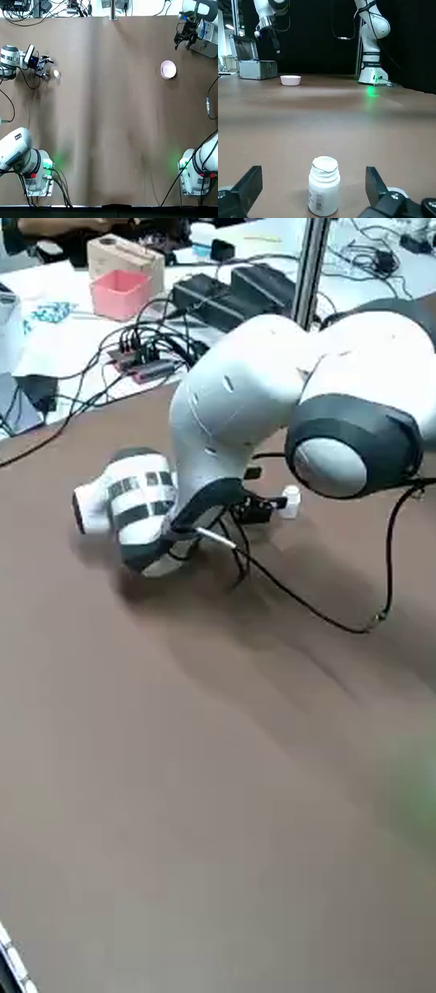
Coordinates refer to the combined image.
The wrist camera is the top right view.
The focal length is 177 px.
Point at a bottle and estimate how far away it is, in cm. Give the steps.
Position in the image: (323, 185)
Endpoints: (308, 186), (339, 187)
Span in the image = √((339 - 308)² + (187 - 186)²) = 31 px
Actual span ≈ 3.2 cm
Depth = focal length · actual span / span in the image = 177 · 3.2 / 31 = 18.3 cm
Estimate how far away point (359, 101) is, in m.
0.695
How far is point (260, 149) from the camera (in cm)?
31.3
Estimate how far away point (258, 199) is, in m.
0.204
